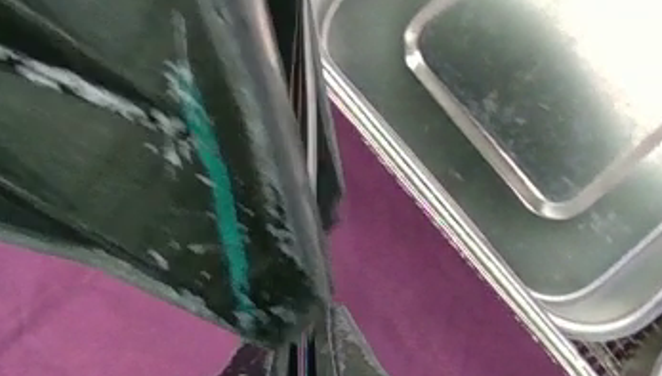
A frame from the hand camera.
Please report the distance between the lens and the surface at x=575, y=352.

0.245 m

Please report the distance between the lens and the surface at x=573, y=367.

0.245 m

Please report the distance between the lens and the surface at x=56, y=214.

0.093 m

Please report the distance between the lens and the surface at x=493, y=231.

0.307 m

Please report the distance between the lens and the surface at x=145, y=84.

0.082 m

